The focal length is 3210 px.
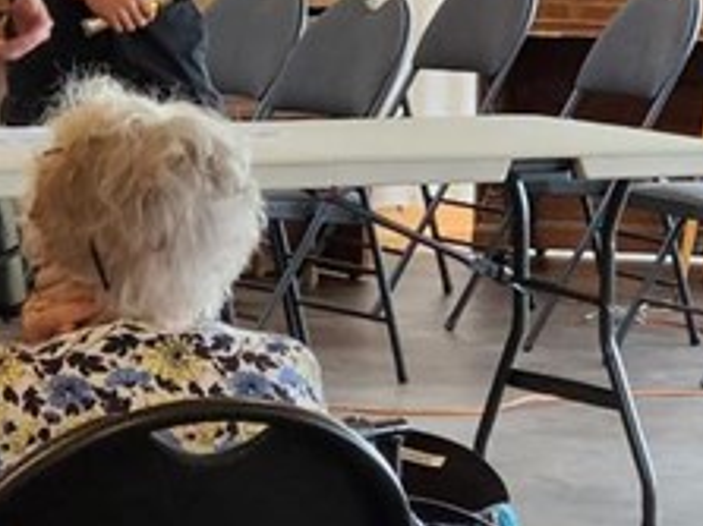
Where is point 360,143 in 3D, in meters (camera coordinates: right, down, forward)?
(0.02, -0.20, 5.44)

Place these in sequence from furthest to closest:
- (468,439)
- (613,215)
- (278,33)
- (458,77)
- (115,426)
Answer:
(458,77), (278,33), (468,439), (613,215), (115,426)

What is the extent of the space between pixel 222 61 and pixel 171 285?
5.78m

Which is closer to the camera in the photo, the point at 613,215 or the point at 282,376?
the point at 282,376

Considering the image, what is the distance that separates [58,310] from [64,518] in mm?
482

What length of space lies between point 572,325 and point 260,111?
3.40 ft

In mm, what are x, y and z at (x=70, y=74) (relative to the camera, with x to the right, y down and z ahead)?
(-536, -361, 6106)

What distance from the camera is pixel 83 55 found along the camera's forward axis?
20.3ft

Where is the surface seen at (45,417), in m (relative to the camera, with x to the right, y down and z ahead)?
(-0.26, 0.13, 2.71)

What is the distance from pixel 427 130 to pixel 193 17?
0.70m

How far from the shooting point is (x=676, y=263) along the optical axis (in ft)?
27.8

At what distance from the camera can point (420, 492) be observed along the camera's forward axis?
322 centimetres

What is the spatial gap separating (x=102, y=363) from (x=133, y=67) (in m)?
3.50

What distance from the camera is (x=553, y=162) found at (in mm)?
5497

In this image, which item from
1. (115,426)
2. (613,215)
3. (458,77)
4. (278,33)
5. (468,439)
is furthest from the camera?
(458,77)

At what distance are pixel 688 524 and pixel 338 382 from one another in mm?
1777

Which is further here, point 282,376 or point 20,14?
point 20,14

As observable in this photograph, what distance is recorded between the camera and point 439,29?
867 cm

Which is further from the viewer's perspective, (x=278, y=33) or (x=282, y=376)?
(x=278, y=33)

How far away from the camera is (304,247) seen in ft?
23.9

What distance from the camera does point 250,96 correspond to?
854 centimetres

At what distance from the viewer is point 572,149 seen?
5502 millimetres

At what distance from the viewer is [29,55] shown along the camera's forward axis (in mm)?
6192
